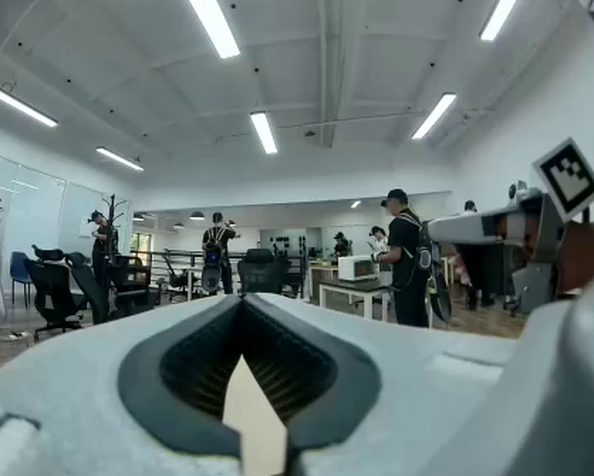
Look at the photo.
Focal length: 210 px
* **depth to the spot at [361, 43]:** 210 cm
* **true distance the spot at [191, 87] to the spot at [256, 185]:** 253 cm
* **point-to-point distance the spot at [155, 95]–the spot at [311, 138]:** 333 cm
* **the spot at [311, 138] camera distance:** 449 cm
* **viewer distance to the spot at [398, 260]:** 202 cm
